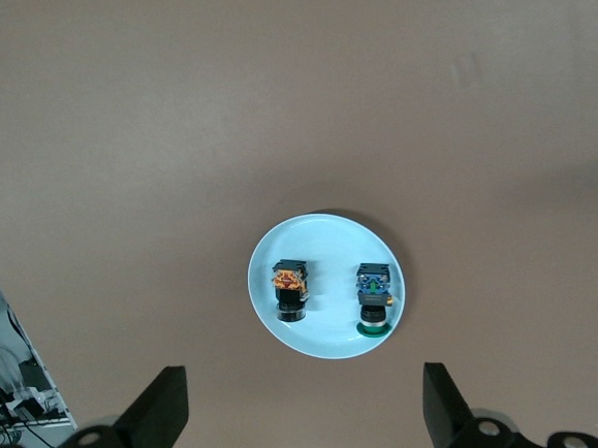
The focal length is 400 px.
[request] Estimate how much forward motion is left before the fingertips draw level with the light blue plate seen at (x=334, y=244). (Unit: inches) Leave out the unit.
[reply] 11.7
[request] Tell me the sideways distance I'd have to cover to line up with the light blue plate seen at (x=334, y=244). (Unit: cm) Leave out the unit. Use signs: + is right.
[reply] +1.0
